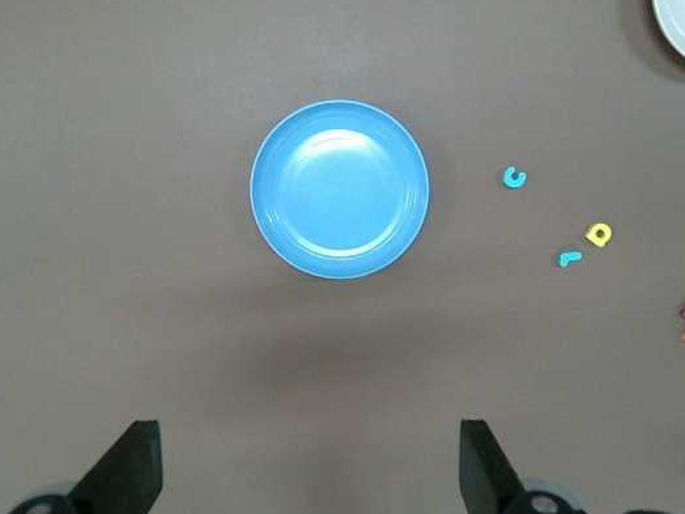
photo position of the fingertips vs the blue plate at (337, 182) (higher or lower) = lower
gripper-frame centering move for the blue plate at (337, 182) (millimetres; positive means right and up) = 3, 91
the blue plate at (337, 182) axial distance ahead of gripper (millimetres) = 422
